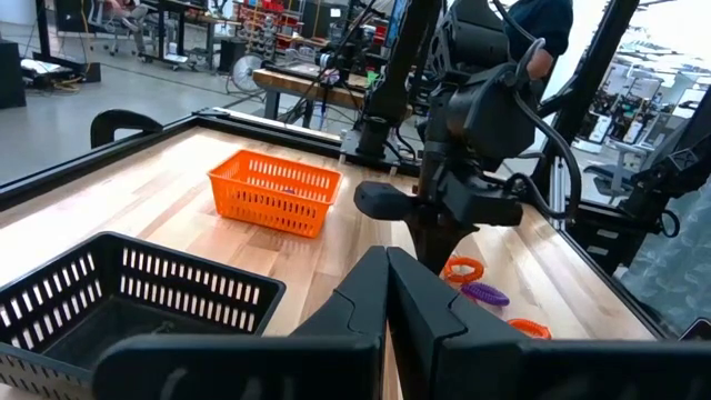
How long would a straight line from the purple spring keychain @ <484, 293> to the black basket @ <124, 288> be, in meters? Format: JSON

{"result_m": 0.351}

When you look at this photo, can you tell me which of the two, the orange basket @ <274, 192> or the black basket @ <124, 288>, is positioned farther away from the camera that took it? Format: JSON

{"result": "orange basket"}

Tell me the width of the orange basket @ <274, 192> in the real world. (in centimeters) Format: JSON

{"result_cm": 14.2}

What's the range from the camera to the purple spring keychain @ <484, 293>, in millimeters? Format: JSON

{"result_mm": 400}

